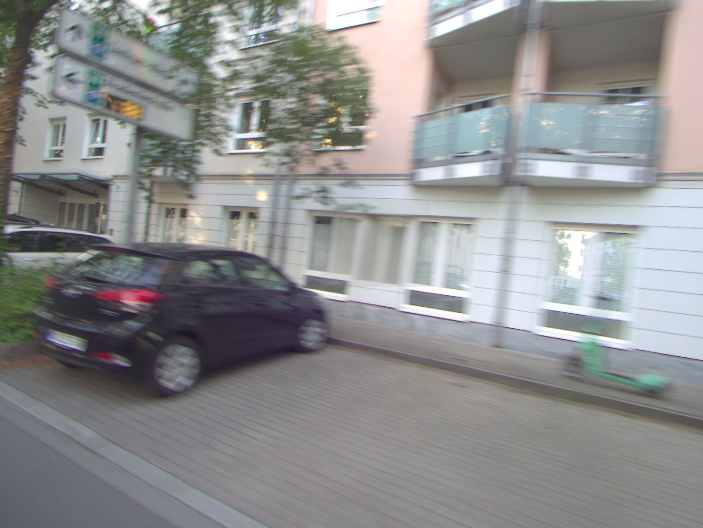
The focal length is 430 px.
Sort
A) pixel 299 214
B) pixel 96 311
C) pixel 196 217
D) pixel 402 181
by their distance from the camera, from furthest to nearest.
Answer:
pixel 196 217, pixel 299 214, pixel 402 181, pixel 96 311

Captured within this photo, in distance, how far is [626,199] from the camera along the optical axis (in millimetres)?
7292

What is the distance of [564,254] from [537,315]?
1.20 m

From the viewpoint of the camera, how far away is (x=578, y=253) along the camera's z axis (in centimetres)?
780

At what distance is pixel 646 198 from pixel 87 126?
17.8 meters

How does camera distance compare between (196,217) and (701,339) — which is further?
(196,217)

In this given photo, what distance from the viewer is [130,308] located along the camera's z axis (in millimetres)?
4021

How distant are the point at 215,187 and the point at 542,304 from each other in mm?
9110

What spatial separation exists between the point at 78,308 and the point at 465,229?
22.9ft

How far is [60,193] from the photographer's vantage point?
19.2 meters

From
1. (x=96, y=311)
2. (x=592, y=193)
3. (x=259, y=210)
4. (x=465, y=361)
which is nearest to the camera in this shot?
(x=96, y=311)

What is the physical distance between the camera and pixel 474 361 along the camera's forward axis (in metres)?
6.69

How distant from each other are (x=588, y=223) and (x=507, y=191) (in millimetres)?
1523

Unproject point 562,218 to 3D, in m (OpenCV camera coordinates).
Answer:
(3.79, -0.78, 7.77)

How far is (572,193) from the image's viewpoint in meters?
7.72

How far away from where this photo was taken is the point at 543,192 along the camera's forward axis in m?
7.95

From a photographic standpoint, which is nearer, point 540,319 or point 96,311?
point 96,311

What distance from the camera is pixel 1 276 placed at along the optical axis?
18.2ft

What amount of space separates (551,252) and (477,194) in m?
1.75

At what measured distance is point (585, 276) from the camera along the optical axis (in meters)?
7.67

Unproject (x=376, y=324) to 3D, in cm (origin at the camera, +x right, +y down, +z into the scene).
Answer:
(54, 126, 938)

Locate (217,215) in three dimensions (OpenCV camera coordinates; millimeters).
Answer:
(-3786, -1304, 12402)

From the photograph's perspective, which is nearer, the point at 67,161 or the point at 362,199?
the point at 362,199
